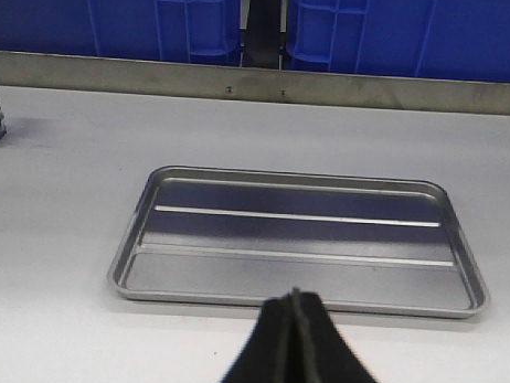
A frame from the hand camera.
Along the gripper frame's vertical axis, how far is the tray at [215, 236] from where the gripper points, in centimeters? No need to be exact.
10 cm down.

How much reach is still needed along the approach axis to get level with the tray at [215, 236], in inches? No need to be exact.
Approx. 10 in.

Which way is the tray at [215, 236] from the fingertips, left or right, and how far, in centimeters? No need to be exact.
5 cm left.

